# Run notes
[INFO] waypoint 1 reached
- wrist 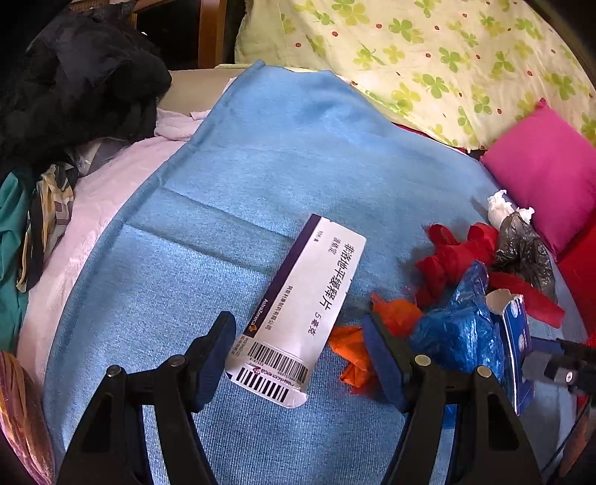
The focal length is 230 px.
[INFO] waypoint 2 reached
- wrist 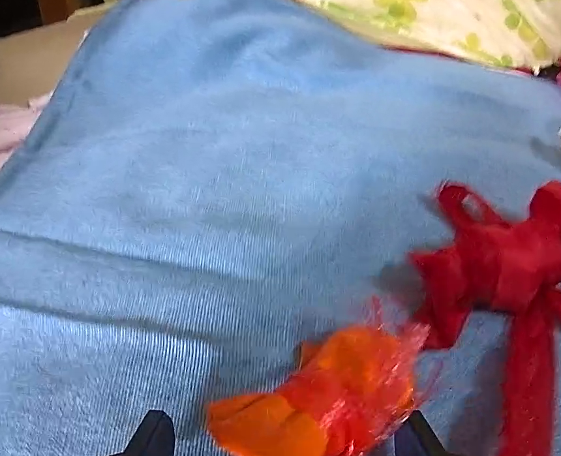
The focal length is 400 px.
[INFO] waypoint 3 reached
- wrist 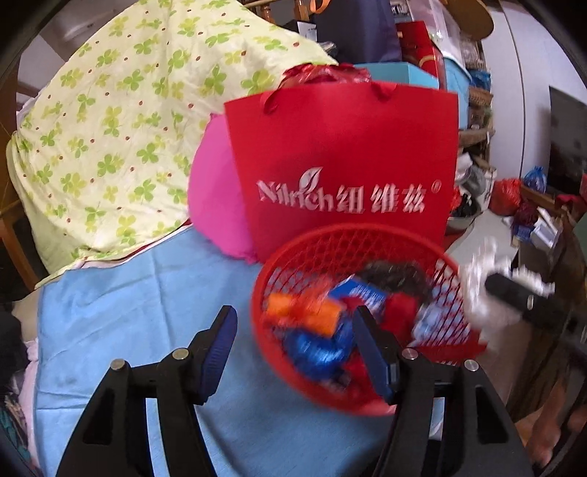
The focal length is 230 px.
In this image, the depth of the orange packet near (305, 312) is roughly one hundred eighty-nine millimetres.
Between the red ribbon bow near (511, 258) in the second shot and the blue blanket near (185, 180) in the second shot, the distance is one hundred seventy-seven millimetres.
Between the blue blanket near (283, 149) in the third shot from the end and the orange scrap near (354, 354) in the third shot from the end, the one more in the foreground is the orange scrap.
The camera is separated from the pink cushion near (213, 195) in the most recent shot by four hundred fifty-eight millimetres.
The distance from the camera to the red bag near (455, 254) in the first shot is one hundred sixty millimetres.
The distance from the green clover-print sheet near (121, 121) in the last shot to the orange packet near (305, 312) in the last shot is one thousand twenty-eight millimetres.
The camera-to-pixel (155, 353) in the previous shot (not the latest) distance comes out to one hundred thirty-seven millimetres.
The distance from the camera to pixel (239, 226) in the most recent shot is four hundred fifty-six millimetres.
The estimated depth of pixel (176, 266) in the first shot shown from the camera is one hundred fifty millimetres.
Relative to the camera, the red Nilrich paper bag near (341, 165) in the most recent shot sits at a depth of two hundred fifty-five millimetres.
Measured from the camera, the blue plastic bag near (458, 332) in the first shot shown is eighty-six millimetres away.
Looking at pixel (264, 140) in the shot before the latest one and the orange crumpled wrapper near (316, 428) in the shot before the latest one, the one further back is pixel (264, 140) in the shot before the latest one.
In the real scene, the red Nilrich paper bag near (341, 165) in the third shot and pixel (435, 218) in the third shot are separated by one hundred fifty-seven millimetres, point to point.
